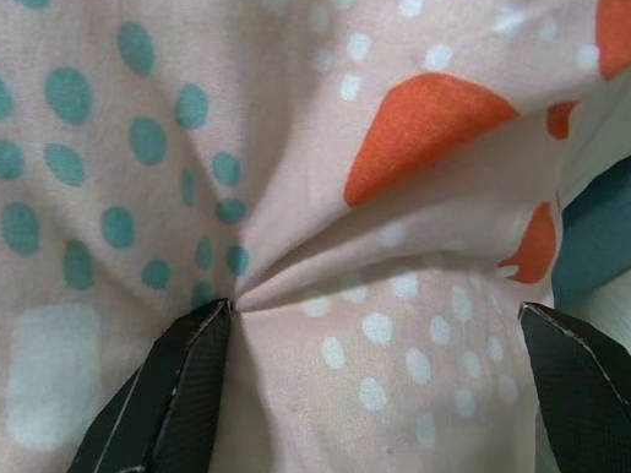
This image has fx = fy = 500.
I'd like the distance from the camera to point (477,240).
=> 0.118 meters
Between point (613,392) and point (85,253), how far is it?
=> 0.086 meters
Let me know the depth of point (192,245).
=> 0.093 meters
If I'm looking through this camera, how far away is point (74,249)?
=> 0.079 meters
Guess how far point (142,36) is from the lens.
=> 0.078 meters
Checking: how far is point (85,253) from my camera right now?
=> 0.080 meters
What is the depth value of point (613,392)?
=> 0.074 meters
